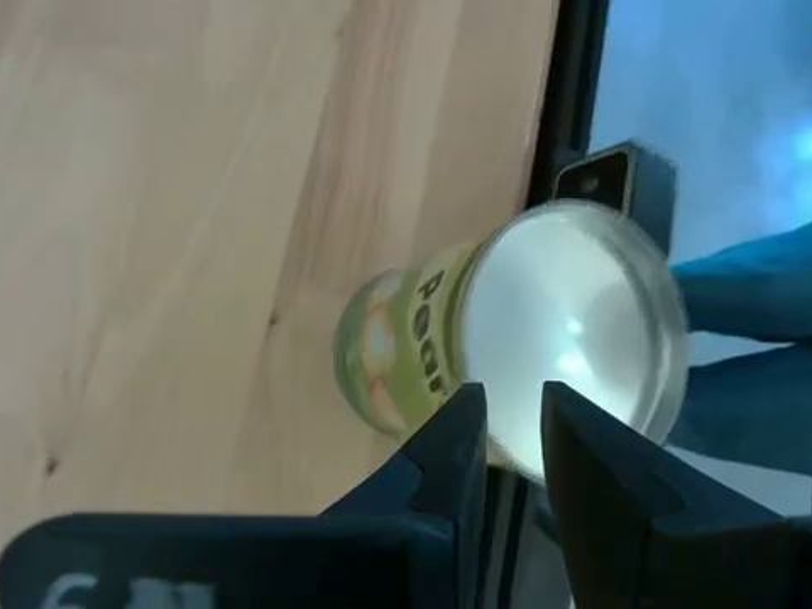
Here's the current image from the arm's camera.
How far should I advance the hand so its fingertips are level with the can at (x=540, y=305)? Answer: Around 0.9 inches forward.
